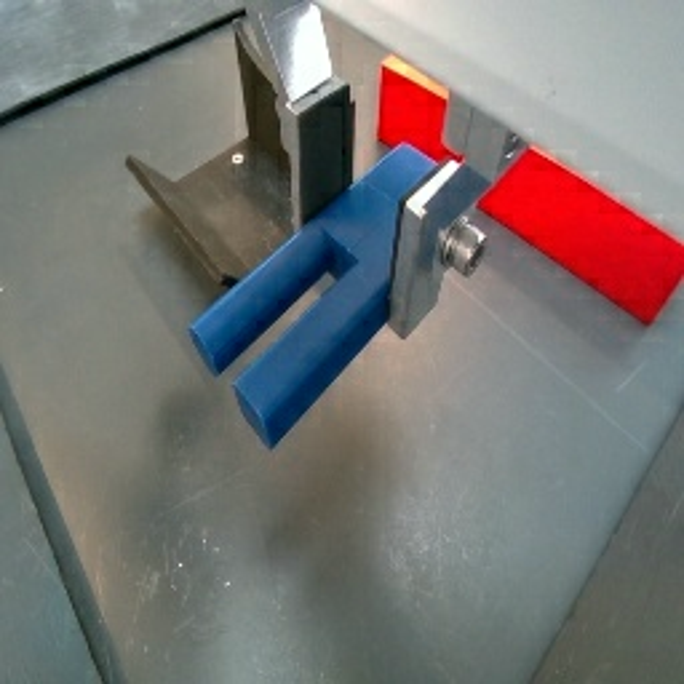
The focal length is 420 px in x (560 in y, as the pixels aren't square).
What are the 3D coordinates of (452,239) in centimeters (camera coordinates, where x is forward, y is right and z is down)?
(11.8, 3.3, -2.2)

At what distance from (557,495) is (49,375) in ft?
0.949

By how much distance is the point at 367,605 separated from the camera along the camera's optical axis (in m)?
0.188

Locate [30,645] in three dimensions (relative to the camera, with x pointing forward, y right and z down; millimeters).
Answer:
(161, -118, 88)

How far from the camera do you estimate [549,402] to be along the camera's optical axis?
0.778 feet

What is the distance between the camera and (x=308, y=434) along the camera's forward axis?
0.229 m

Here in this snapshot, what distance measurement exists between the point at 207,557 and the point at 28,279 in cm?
20.5

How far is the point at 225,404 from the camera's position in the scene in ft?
0.780

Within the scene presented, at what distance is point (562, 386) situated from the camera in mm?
242

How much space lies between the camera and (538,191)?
27.6cm

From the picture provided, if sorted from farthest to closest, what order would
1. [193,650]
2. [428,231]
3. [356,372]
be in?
[356,372] > [193,650] > [428,231]

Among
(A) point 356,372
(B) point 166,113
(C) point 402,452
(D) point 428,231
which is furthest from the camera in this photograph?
(B) point 166,113

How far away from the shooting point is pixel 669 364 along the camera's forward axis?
24.8 centimetres

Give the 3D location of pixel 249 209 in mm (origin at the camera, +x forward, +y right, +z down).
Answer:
(306, -62, -74)

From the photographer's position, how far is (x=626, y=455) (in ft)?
0.727

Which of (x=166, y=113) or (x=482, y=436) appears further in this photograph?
(x=166, y=113)

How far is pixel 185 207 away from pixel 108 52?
0.727 ft

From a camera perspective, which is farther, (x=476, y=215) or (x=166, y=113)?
(x=166, y=113)

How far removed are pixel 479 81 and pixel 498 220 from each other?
10.25 inches

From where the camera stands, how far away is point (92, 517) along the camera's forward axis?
208 mm

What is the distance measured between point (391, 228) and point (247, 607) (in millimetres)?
140

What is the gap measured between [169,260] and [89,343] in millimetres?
67
